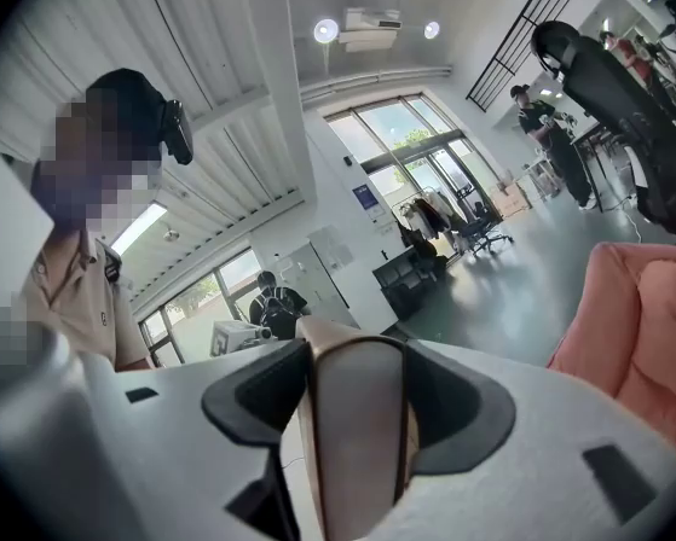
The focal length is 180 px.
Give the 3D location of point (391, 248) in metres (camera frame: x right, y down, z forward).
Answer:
(0.879, -0.364, 2.928)

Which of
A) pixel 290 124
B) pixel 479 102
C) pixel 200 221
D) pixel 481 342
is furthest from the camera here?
pixel 479 102

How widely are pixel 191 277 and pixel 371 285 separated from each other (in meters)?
3.116

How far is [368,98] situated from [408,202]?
2758mm

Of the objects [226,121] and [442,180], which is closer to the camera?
[226,121]

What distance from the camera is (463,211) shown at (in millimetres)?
3123

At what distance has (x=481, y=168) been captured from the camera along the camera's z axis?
327.5cm

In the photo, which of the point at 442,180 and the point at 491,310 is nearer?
the point at 491,310

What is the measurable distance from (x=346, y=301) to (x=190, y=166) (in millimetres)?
2302

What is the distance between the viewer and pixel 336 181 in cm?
293.9

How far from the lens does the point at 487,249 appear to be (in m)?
2.309

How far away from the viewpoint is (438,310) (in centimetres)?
177.1

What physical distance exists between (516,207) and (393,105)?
3729 mm

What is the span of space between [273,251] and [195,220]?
4.055 ft

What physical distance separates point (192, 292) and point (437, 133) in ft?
20.885

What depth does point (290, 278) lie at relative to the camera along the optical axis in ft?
7.940

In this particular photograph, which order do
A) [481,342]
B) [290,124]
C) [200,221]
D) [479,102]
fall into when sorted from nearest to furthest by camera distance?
1. [481,342]
2. [290,124]
3. [200,221]
4. [479,102]

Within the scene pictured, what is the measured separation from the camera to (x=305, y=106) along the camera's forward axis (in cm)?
283.5

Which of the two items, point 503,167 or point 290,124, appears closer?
point 290,124

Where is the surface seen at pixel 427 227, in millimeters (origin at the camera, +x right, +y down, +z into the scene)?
(1484, -698, 2772)

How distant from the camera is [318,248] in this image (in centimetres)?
268.6

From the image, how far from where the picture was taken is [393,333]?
2.047 metres

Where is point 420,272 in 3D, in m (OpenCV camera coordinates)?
(1.327, 0.045, 2.797)
